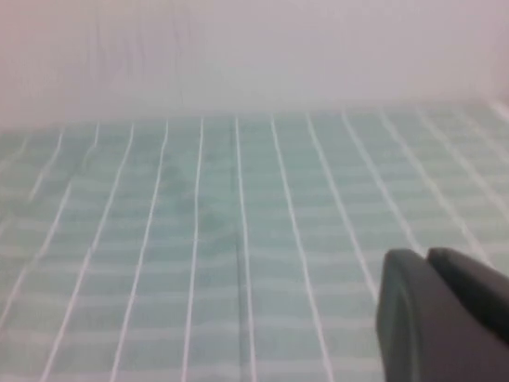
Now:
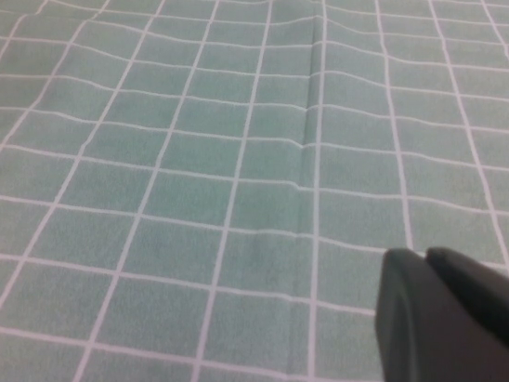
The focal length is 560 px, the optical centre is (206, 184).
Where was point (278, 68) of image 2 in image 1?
[209, 284]
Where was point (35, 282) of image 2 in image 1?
out of view
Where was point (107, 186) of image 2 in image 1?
out of view
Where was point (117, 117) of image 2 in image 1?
[60, 369]
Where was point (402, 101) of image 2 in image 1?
[326, 300]
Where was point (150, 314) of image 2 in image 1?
out of view
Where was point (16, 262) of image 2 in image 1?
out of view
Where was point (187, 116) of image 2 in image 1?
[128, 354]
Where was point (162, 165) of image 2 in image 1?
out of view
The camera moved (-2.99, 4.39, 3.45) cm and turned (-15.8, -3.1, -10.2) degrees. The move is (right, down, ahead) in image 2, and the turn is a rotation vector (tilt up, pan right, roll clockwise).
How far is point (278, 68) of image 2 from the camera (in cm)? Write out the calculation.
In image 1: (209, 284)
Lens distortion: small
Without the rotation = (209, 284) rotated by (15.8, 3.1, 10.2) degrees = (235, 131)
Disparity in y = 131 − 68 = 63 px
Pixels from centre = 131 − 184 = -53 px
Depth = (focal length × move down − pixels from centre × move ahead) / disparity = (560 × 4.39 − (-53) × 3.45) / 63 = (2458.4 − (-182.85)) / 63 = 2641.25 / 63 = 41.9 cm
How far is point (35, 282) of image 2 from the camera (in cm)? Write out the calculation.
In image 1: out of view, so can't triangulate
Depth ≈ 27.4 cm
